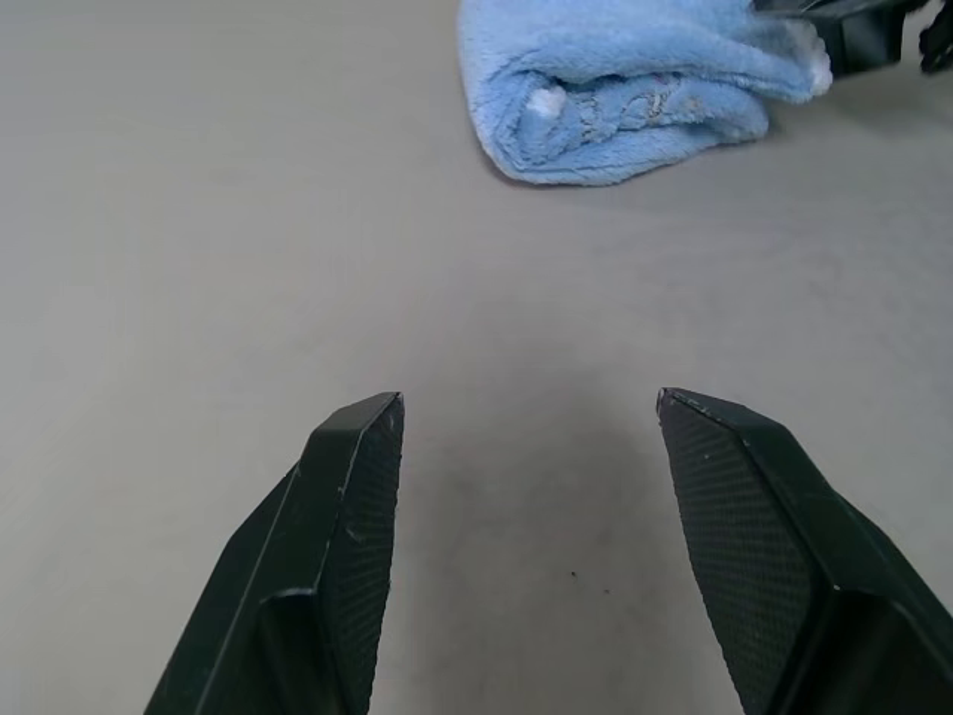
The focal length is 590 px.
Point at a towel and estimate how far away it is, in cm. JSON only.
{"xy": [593, 93], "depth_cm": 22.6}
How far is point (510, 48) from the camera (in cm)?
21.6
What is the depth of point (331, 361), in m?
0.19
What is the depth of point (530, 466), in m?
0.16
